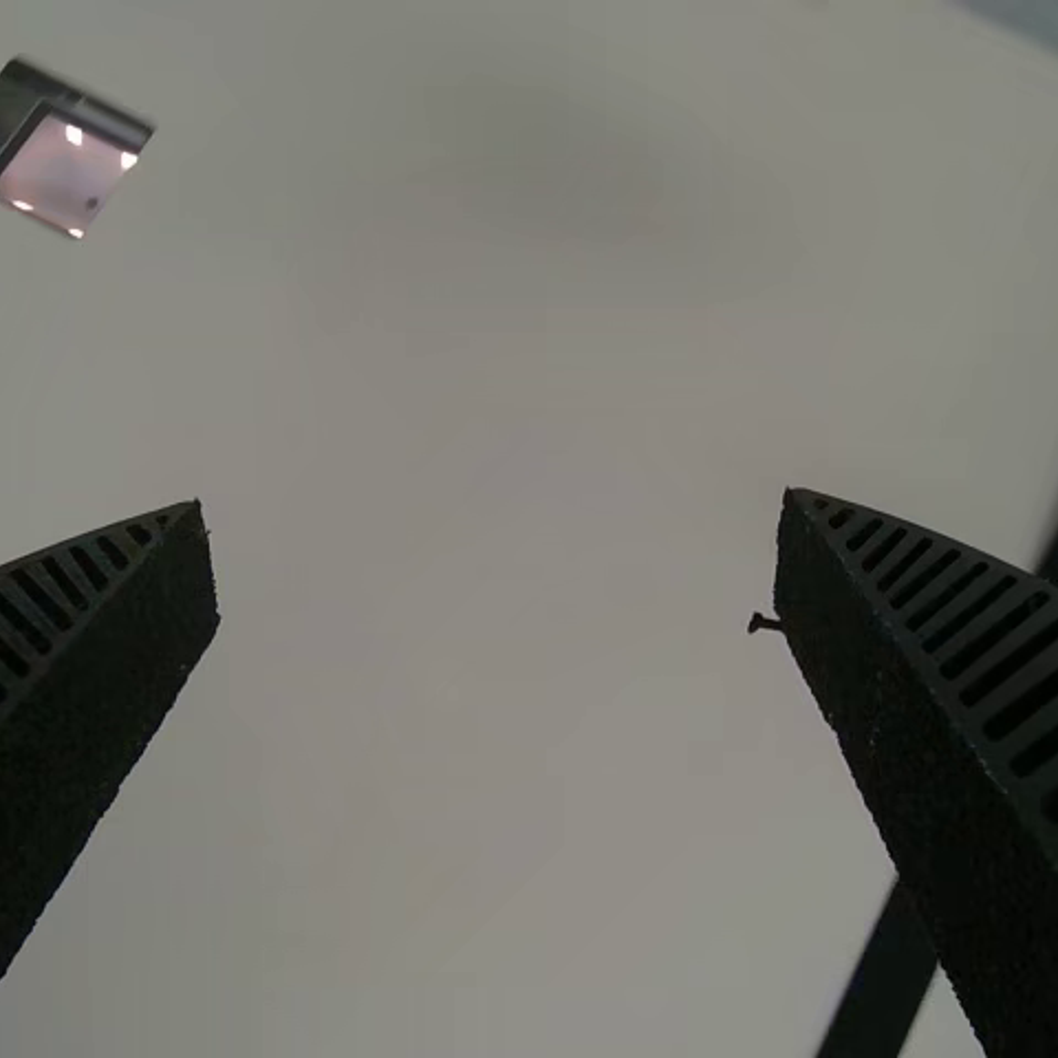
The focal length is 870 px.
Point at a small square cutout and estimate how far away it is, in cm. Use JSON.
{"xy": [49, 148], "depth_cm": 32.0}
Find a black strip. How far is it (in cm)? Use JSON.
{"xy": [878, 1012], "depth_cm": 27.4}
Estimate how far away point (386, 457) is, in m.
0.302
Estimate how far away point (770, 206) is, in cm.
32.1
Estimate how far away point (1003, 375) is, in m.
0.312
